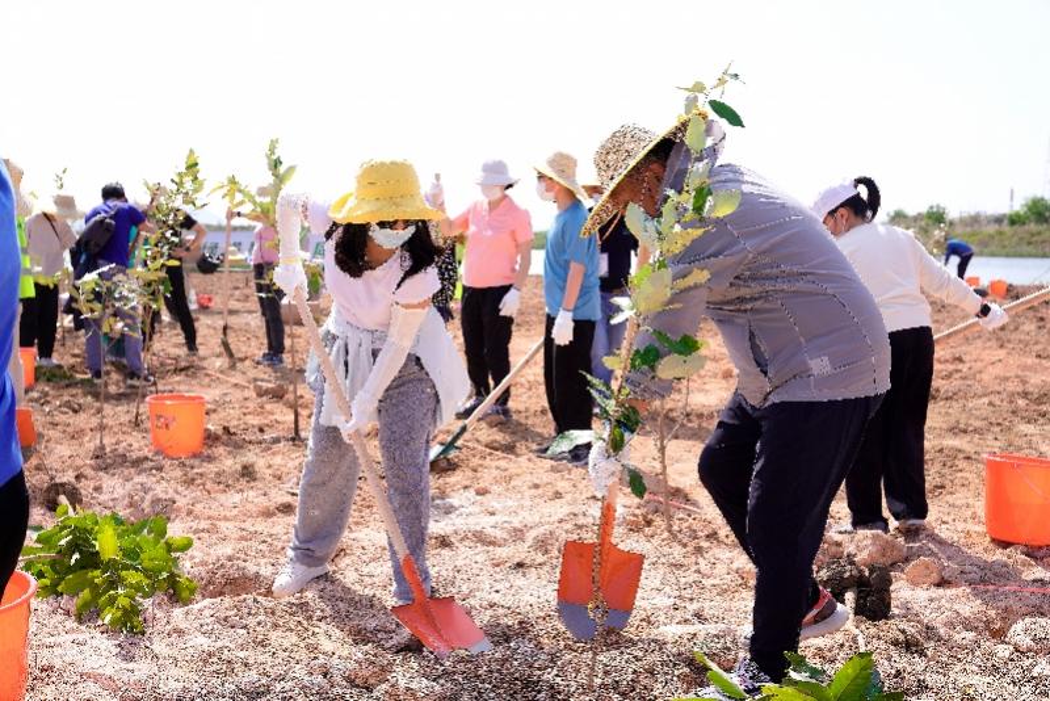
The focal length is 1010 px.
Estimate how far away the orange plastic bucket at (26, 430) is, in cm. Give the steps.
Opposite edges: (23, 405), (29, 448)
True size ~ 23.7 cm
Apparent size = sqrt((29 - 23)**2 + (448 - 405)**2) = 43 px
Depth = focal length * true size / apparent size = 1010 * 23.7 / 43 = 556.7 cm
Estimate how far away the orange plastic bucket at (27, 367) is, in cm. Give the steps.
Opposite edges: (26, 347), (30, 388)
True size ~ 29.6 cm
Apparent size = sqrt((30 - 26)**2 + (388 - 347)**2) = 41 px
Depth = focal length * true size / apparent size = 1010 * 29.6 / 41 = 729.2 cm
